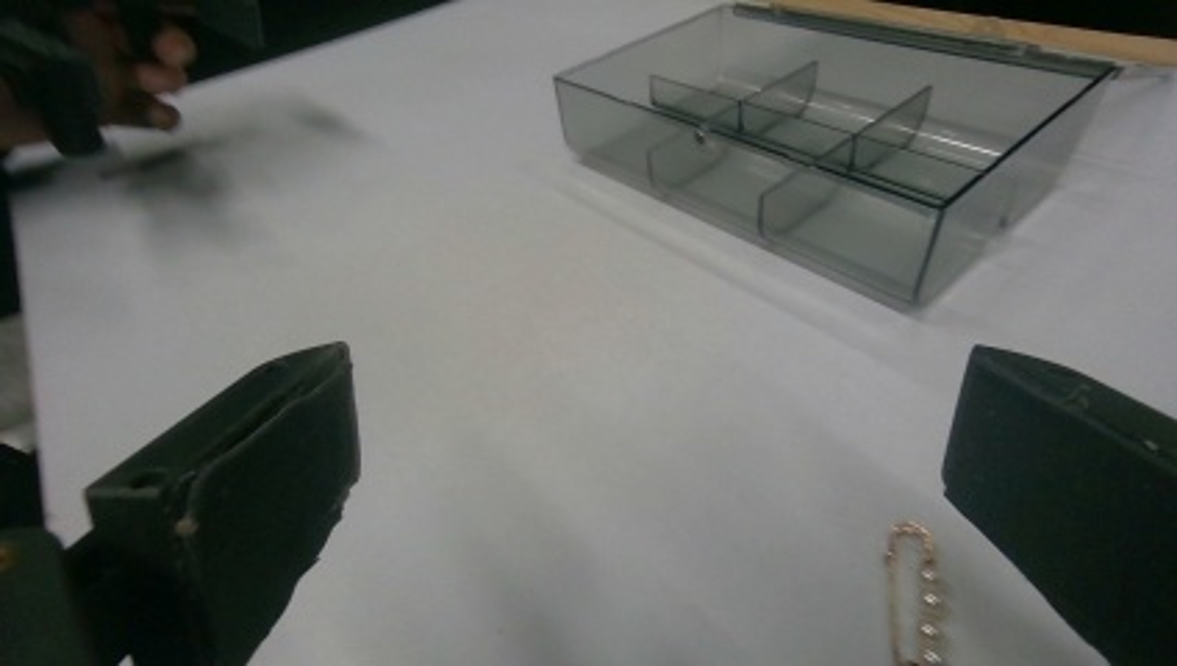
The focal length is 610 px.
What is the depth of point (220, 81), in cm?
48.0
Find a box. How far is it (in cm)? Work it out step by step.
Location: (856, 140)
Edges: (562, 117), (1051, 188)
Apparent size = √((1051 − 562)² + (188 − 117)²) = 494 px
Physical size ≈ 20.6 cm
Distance from the camera = focal length × physical size / apparent size = 610 × 20.6 / 494 = 25.4 cm
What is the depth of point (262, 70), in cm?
48.7
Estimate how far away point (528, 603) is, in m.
0.15
